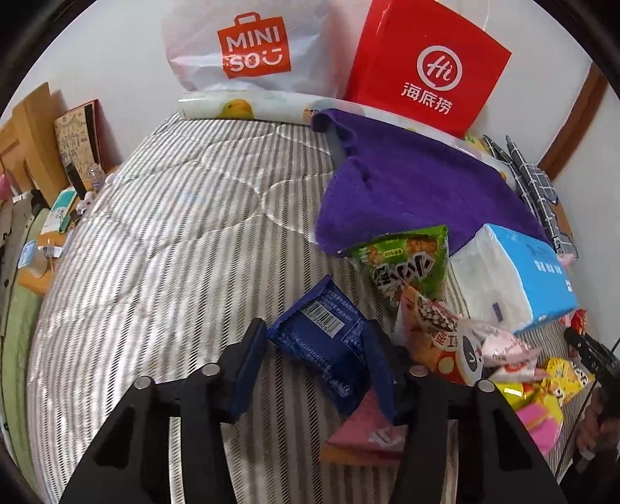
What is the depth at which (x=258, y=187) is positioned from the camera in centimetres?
19.8

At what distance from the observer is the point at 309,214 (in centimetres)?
19.0

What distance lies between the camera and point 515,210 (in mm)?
282

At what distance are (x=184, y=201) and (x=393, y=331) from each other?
186mm

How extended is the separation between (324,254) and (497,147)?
0.564 meters

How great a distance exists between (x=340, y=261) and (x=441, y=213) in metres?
0.146

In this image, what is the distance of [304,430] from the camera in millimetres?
98

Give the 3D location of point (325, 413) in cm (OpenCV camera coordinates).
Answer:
(0.5, 7.7, 10.5)

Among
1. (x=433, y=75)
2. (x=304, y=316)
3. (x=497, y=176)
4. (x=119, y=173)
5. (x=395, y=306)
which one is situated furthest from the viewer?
(x=497, y=176)

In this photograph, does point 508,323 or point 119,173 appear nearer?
point 508,323

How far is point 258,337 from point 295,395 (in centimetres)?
4.0

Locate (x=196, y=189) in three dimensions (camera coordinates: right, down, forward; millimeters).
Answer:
(-103, -64, 181)

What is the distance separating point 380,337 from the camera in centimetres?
9.6

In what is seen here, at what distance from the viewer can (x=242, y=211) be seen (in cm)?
17.6

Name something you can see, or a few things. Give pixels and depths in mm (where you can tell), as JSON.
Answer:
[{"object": "blue packet", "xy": [324, 342], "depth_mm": 108}, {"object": "pink packet", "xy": [368, 431]}]

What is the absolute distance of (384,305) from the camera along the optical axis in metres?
0.154

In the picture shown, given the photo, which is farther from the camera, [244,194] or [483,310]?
[244,194]

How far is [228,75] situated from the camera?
0.230 meters
